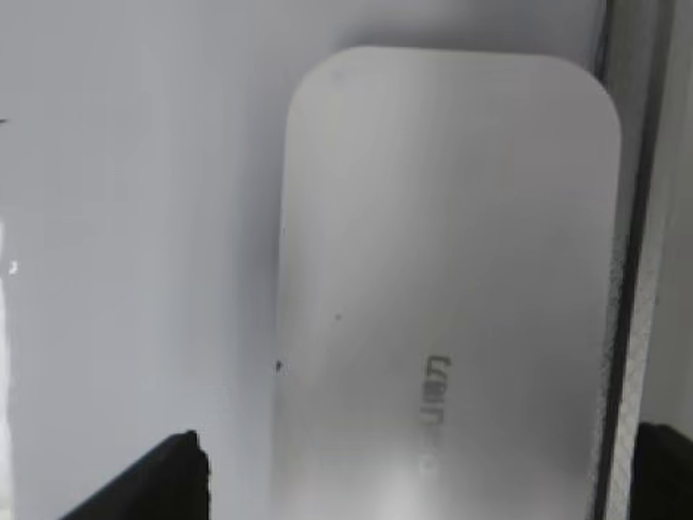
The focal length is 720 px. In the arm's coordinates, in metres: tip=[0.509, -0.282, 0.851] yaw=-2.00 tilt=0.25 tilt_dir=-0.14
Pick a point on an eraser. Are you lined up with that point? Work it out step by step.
Eraser: at (442, 367)
Going straight down, the gripper lands at: (421, 441)
Offset right in the image ~ 0.004 m
Offset up in the image ~ 0.014 m
Image right, in the arm's axes = (cos(yaw), sin(yaw)) = (cos(-2.00), sin(-2.00)) = (-0.416, -0.909)
Image up, in the arm's axes = (-sin(yaw), cos(yaw)) = (0.909, -0.416)
Move = offset right * image right + offset up * image up = 0.004 * (-0.416, -0.909) + 0.014 * (0.909, -0.416) = (0.011, -0.009) m
Goal = tip + move = (0.509, -0.282) + (0.011, -0.009) = (0.520, -0.291) m
Distance to move = sqrt(0.011**2 + (-0.009)**2) = 0.014 m
Lined up (within 0.02 m)? 0.014 < 0.02, so yes
